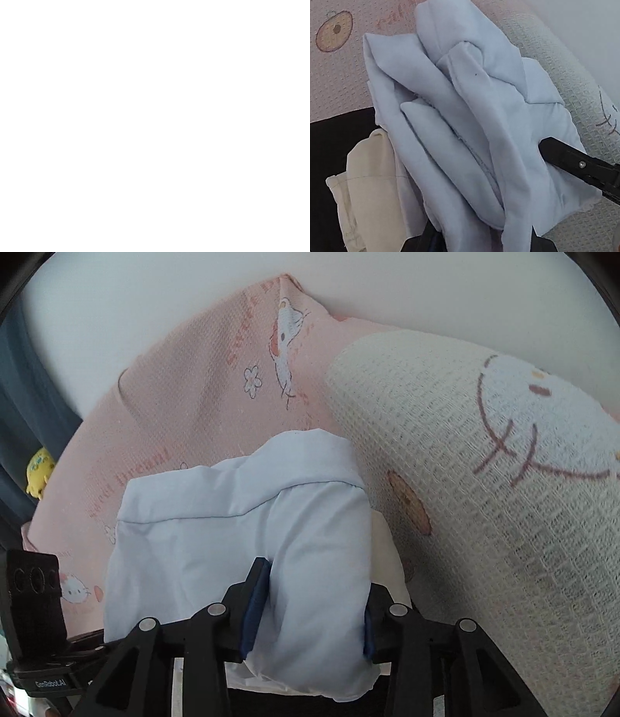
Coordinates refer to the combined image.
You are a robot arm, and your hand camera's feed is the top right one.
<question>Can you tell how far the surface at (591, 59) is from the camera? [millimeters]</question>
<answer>357mm.</answer>
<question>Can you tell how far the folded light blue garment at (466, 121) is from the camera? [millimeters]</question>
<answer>105mm.</answer>
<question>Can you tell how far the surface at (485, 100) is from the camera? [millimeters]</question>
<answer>101mm.</answer>
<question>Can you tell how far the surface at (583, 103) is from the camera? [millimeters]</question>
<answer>256mm.</answer>
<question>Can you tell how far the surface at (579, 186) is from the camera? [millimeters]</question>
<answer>152mm.</answer>
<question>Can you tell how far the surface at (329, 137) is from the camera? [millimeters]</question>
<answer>199mm.</answer>
